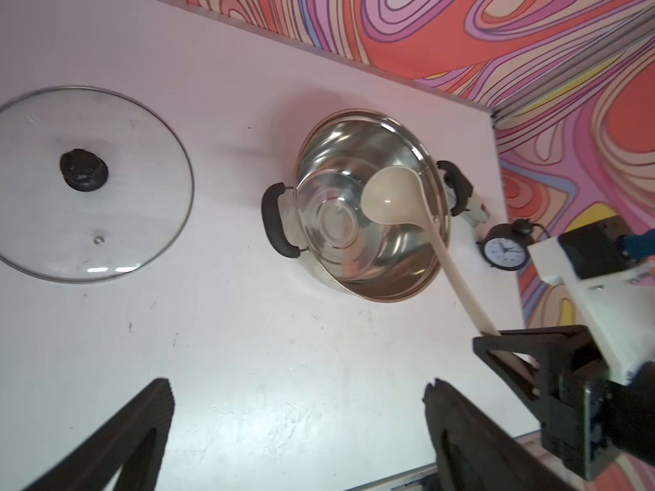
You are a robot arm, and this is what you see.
Question: if the hand moves 90 cm straight ahead, does it still fall short of the shiny steel pot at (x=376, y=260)
Answer: No.

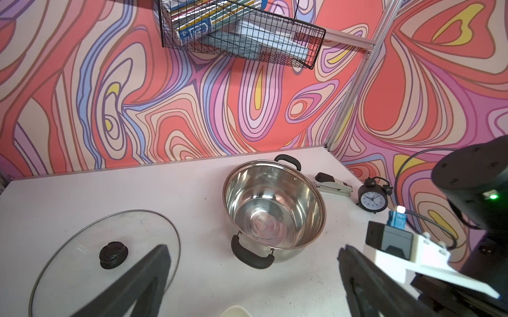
Question: if the hand moves 9.6 cm straight ahead, does it still fall short of the lid at (x=113, y=242)
Answer: Yes.

